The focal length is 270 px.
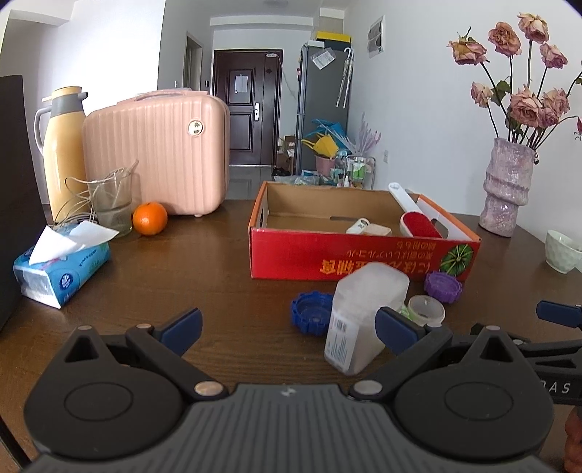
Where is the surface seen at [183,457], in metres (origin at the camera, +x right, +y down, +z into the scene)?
(-0.019, 0.039, 0.035)

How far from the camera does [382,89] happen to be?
5.824 ft

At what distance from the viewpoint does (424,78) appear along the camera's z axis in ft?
3.856

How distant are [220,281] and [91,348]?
0.855ft

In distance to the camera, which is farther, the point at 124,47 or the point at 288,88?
the point at 288,88

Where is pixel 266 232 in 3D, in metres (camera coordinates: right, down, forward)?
(-0.026, -0.011, 0.305)

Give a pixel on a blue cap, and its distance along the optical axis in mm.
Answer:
(312, 316), 265 mm

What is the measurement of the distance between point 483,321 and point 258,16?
4749mm

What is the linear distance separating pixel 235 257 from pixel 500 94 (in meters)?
0.615

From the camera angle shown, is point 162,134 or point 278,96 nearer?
point 162,134

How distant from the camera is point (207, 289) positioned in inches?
12.27

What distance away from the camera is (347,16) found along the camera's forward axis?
2.453m

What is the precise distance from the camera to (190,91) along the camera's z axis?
18.62 inches

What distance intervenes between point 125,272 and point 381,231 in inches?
15.11

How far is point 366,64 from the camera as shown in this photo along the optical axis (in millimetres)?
2060

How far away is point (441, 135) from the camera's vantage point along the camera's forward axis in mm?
1108

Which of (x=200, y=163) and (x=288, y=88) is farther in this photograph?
(x=288, y=88)

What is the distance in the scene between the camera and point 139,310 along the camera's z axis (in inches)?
10.40
